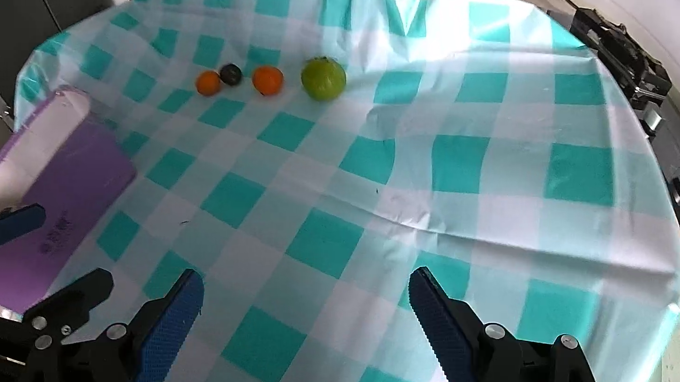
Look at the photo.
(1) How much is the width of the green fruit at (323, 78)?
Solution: 6.1 centimeters
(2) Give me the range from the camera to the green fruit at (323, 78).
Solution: 34.6 centimeters
